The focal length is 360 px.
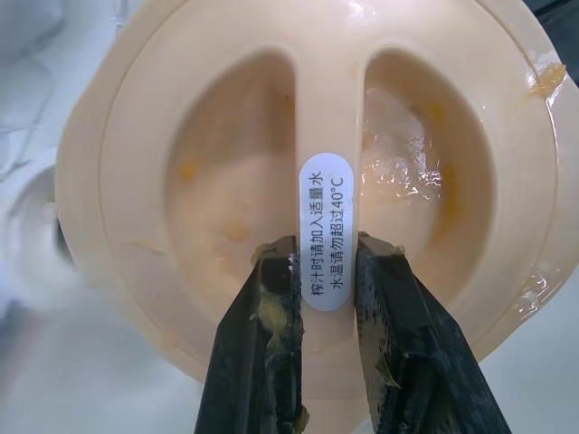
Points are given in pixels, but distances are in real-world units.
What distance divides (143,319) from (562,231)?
121 millimetres

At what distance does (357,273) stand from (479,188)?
1.77 inches

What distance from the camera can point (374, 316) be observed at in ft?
0.243

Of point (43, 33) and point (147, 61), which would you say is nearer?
point (147, 61)

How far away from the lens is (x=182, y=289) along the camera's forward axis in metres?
0.104

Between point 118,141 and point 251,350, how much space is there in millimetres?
62

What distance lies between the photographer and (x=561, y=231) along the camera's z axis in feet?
0.319

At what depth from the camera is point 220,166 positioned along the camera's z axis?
0.356 ft

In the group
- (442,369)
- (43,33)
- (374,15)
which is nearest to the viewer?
(442,369)

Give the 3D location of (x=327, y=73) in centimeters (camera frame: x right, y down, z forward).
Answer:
(0.9, -3.3, 8.2)

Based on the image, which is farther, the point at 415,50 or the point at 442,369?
the point at 415,50

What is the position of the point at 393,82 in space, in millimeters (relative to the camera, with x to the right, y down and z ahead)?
(29, -37, 99)

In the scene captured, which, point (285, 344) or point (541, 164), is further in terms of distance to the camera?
point (541, 164)

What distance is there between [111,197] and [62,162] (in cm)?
1.5

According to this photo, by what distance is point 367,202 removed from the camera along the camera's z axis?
4.50 inches

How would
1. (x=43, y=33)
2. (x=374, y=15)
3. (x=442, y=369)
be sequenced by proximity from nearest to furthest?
(x=442, y=369), (x=374, y=15), (x=43, y=33)

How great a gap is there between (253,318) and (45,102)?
1.584 ft

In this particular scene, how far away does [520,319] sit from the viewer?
109mm

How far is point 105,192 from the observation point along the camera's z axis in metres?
0.094

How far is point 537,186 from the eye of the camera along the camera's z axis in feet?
0.314

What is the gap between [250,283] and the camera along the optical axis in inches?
2.92

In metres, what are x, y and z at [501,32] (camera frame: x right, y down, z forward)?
(0.052, -0.045, 0.087)

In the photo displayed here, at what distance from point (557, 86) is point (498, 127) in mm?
16
